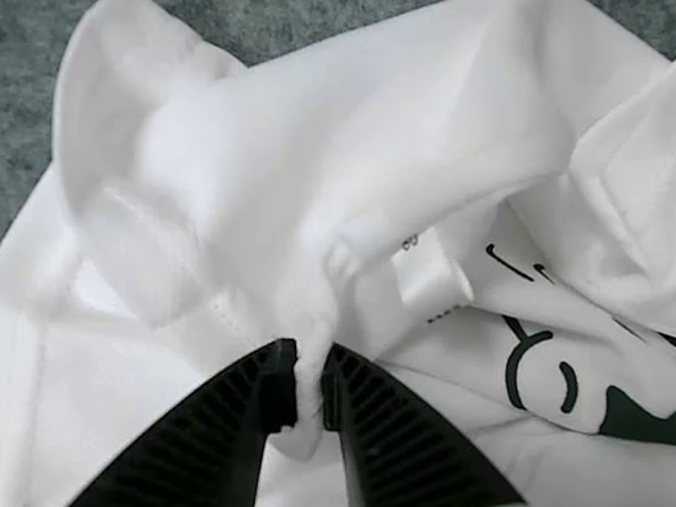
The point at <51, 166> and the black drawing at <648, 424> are seventeen centimetres apart.
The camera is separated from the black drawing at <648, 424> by fifteen centimetres.
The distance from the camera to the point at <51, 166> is sixteen centimetres.
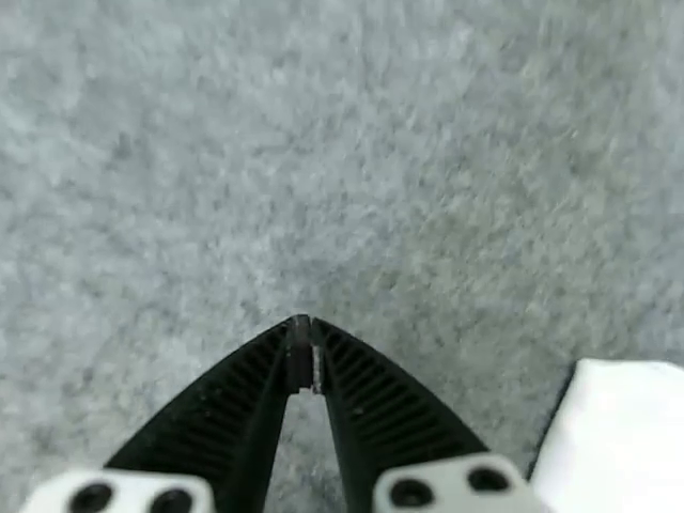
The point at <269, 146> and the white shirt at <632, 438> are fourteen centimetres apart.
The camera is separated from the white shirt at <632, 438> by fifteen centimetres.
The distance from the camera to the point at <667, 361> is fifteen centimetres.
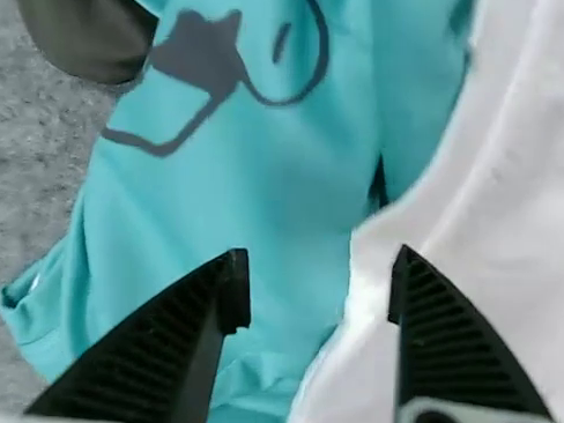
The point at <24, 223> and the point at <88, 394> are fifteen centimetres apart.
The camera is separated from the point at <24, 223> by twenty-one centimetres.
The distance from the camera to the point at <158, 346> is ten centimetres.
